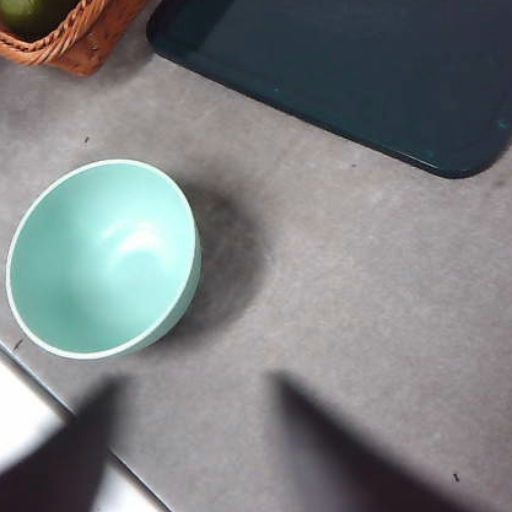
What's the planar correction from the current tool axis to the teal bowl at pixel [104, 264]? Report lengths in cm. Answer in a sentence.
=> The sideways and vertical offset from the gripper's axis to the teal bowl at pixel [104, 264] is 6.1 centimeters to the left and 6.7 centimeters down.
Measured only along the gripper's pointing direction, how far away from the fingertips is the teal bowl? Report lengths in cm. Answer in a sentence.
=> In the gripper's forward direction, the gap from the tips to the teal bowl measures 23.8 centimeters.
